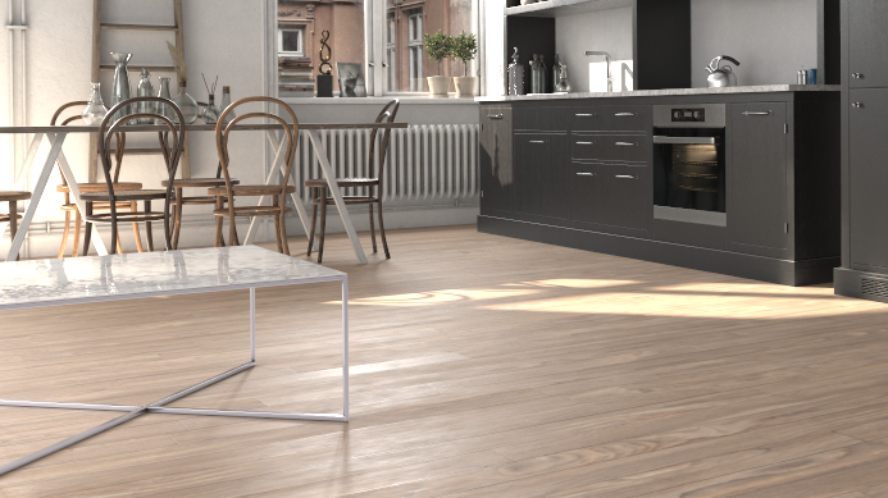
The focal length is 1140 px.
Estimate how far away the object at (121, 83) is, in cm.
608.9
